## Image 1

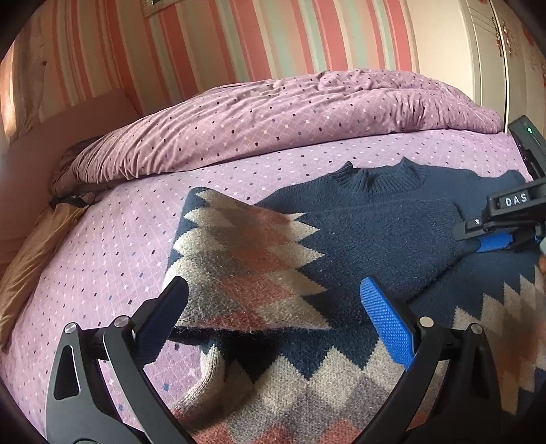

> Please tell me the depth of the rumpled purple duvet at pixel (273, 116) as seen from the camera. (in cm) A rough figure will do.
approximately 48 centimeters
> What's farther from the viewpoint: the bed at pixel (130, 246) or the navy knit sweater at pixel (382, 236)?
the bed
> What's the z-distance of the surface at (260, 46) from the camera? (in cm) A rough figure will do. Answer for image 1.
approximately 104 centimeters
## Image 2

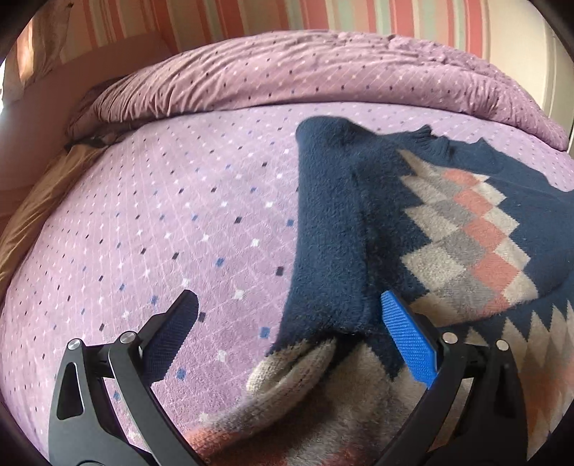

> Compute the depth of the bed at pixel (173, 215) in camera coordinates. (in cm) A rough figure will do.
approximately 24 centimeters
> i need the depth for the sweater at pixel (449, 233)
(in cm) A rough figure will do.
approximately 14 centimeters
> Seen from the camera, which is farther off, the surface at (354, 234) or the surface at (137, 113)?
the surface at (137, 113)
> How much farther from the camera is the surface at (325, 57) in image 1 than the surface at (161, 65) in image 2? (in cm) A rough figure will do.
60 centimeters
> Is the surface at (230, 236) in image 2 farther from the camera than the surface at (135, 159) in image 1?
no
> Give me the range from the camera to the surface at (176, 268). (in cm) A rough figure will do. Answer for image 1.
approximately 15 centimeters
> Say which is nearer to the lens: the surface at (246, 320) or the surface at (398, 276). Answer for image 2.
the surface at (398, 276)
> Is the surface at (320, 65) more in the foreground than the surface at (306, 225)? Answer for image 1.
no
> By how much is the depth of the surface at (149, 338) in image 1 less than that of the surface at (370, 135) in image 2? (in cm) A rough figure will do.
14 centimeters
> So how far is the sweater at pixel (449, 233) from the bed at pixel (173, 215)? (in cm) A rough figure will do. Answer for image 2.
approximately 28 centimeters
